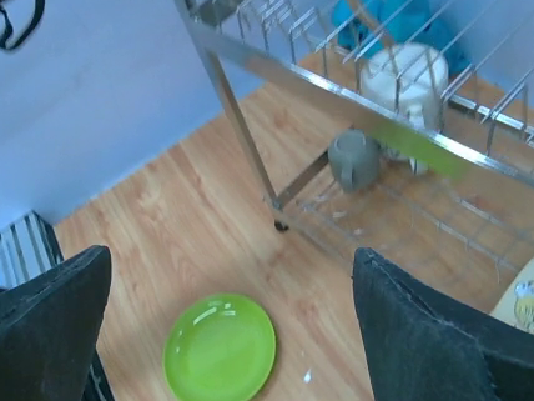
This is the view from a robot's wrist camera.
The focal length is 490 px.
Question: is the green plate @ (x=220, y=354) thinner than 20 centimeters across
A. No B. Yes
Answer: B

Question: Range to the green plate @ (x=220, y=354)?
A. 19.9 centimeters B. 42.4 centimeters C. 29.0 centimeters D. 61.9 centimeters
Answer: D

